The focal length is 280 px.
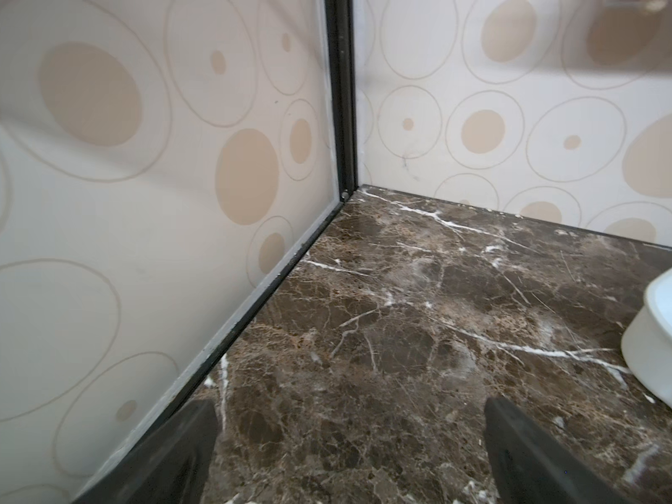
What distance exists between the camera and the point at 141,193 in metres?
0.240

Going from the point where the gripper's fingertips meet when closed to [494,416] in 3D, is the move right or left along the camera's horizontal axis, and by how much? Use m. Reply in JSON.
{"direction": "right", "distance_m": 0.045}

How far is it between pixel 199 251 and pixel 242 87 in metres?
0.169

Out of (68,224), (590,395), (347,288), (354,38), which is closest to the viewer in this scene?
(68,224)

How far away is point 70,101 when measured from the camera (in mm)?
189

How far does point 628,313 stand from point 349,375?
29.8 cm

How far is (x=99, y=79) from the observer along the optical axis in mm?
200

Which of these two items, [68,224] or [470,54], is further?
[470,54]

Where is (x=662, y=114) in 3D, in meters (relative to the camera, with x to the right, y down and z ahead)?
(0.381, -0.151, 0.312)

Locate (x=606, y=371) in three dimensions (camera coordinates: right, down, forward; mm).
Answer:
(243, 100, 243)

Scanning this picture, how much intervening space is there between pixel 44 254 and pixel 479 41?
0.484 meters

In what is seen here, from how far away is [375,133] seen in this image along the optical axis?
478 millimetres

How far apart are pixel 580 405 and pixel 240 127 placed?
402mm

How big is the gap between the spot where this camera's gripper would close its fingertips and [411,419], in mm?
166

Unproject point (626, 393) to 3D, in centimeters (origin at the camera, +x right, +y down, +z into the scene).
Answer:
(24.7, 11.3, 22.9)

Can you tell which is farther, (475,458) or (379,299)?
(379,299)

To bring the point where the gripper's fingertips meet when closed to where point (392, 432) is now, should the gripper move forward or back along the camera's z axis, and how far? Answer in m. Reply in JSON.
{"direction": "forward", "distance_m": 0.128}

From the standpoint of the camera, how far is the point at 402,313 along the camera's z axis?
1.000 feet

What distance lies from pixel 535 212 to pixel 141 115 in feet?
1.650

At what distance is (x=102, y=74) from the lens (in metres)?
0.200

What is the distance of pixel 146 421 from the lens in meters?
0.283

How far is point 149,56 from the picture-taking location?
0.223 meters

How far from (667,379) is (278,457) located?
0.303 metres

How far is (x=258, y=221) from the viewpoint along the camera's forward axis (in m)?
0.371

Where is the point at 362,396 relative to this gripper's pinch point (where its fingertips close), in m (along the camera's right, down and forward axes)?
(0.019, 0.068, 0.151)

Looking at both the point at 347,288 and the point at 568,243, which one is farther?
the point at 568,243

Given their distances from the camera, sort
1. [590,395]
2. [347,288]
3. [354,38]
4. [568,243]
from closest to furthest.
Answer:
[590,395], [347,288], [568,243], [354,38]
